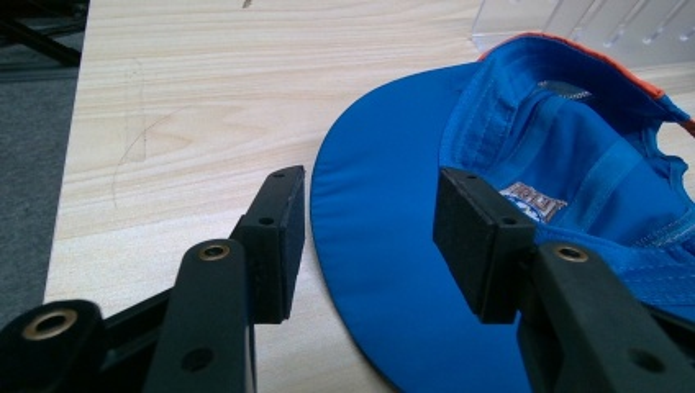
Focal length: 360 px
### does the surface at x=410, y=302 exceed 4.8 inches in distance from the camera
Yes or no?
yes

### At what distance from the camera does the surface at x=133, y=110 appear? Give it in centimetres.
The camera is 20.4 centimetres from the surface at x=133, y=110.

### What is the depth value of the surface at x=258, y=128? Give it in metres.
It's 0.207 metres away.

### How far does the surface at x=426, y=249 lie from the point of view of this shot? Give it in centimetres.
About 16.7 centimetres from the camera.

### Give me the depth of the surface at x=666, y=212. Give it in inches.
6.3 inches, roughly.

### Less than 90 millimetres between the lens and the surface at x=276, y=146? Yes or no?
no

